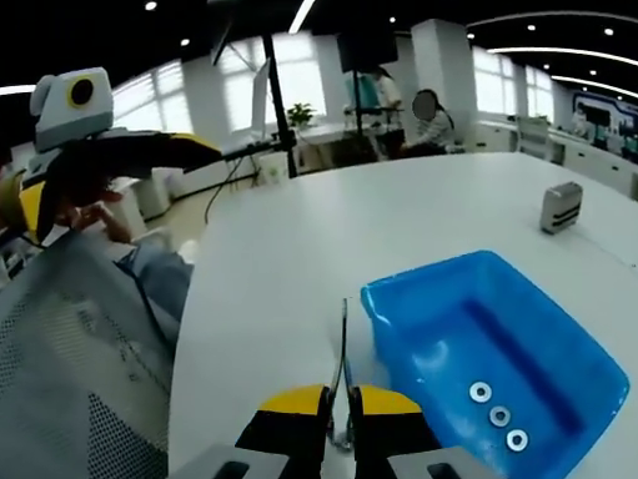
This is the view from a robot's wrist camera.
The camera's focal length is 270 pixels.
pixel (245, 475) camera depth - 4.1 centimeters
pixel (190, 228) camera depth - 270.9 centimeters
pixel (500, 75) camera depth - 371.0 centimeters
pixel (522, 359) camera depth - 13.5 centimeters
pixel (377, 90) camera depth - 162.7 centimeters
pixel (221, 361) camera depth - 19.4 centimeters
